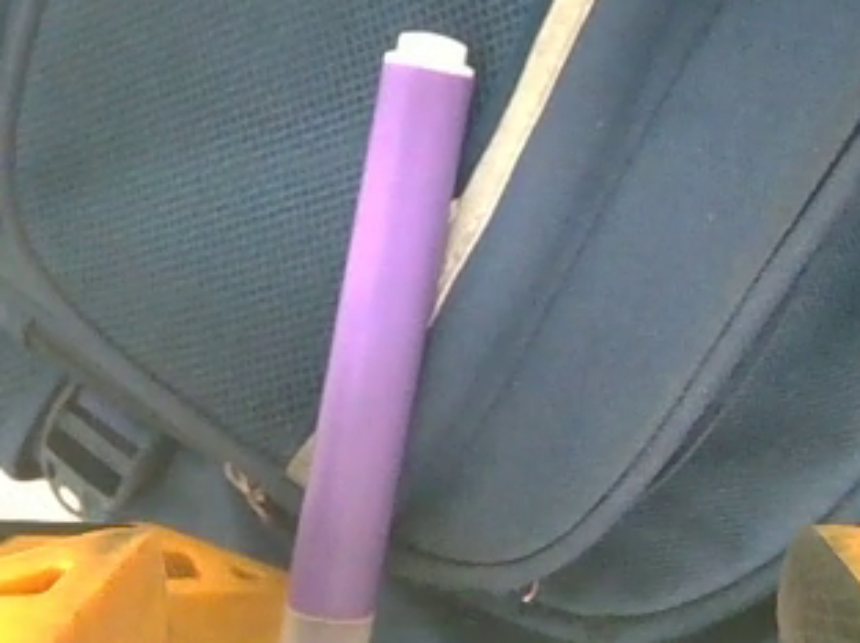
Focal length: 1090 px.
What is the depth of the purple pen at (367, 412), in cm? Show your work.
Actual size: about 1.5 cm
Edge pixels: (320, 404), (407, 420)
Size in pixels = sqrt((407 - 320)^2 + (420 - 404)^2) = 88 px
Distance = focal length * actual size / size in pixels = 1090 * 1.5 / 88 = 18.6 cm
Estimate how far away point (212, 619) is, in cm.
19.8
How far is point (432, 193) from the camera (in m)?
0.18
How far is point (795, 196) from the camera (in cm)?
15.3
